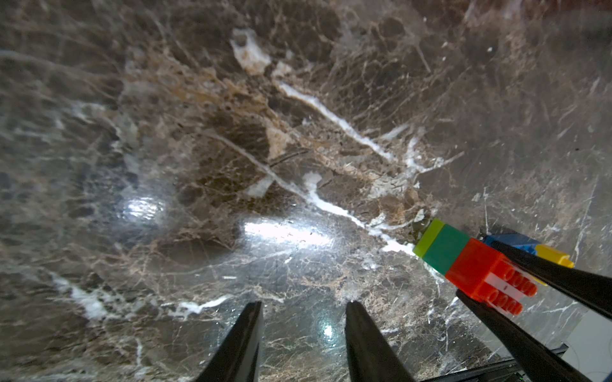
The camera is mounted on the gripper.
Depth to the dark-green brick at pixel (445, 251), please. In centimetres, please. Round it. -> 16
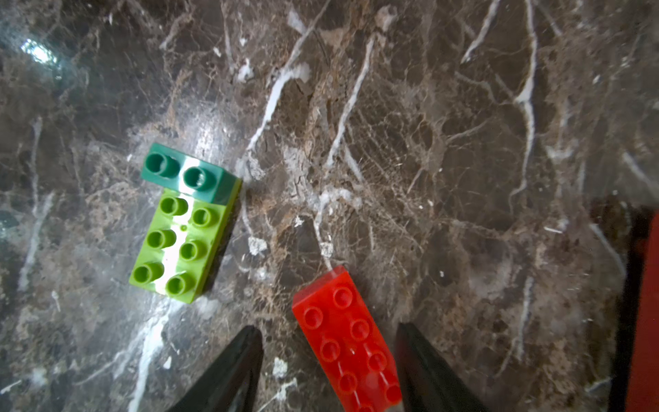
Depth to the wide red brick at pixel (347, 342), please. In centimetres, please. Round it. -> 11
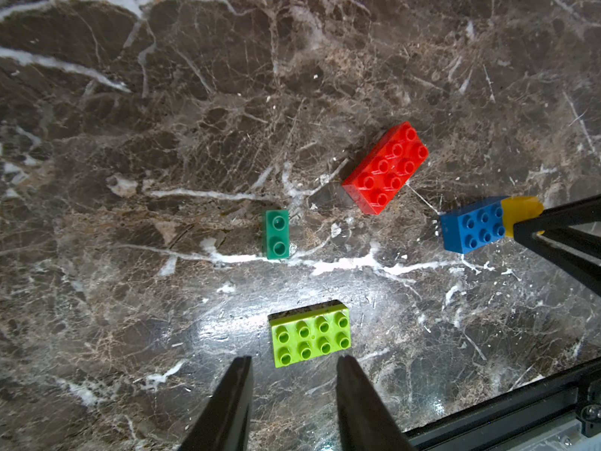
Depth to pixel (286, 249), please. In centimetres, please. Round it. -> 17
